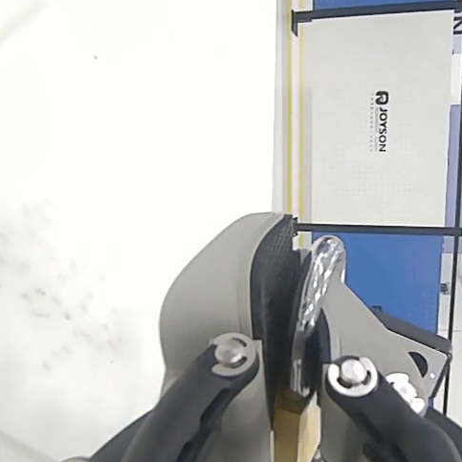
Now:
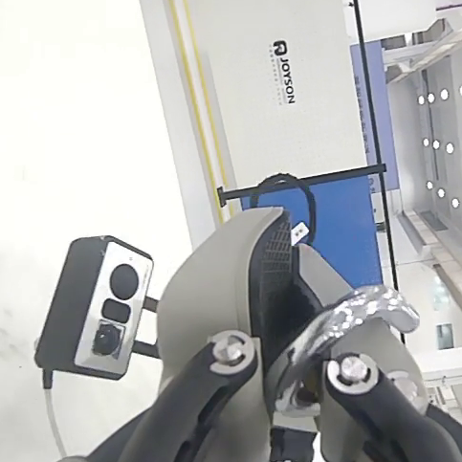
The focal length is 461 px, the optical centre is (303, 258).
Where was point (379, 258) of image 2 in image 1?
[437, 320]
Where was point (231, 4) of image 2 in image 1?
[344, 49]
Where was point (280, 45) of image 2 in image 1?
[382, 95]
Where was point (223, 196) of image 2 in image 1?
[296, 227]
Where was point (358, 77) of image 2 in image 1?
[452, 138]
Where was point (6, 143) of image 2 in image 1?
[146, 156]
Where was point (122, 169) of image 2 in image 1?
[230, 194]
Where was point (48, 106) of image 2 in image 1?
[185, 128]
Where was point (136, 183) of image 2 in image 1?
[238, 208]
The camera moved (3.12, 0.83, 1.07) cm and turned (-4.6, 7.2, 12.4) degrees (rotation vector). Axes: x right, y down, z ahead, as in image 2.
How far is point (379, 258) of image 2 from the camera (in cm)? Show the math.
In image 1: (437, 320)
Lens distortion: small
Without the rotation = (437, 320) rotated by (4.6, -7.2, -12.4) degrees = (382, 259)
Disparity in x = 382 - 379 = 3 px, too small to triangulate
Depth by eye ≈ 312.6 cm
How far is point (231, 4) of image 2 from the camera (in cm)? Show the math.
In image 1: (344, 49)
Lens distortion: small
Without the rotation = (344, 49) rotated by (4.6, -7.2, -12.4) degrees = (235, 4)
Disparity in x = 235 - 231 = 4 px, too small to triangulate
Depth by eye ≈ 273.7 cm
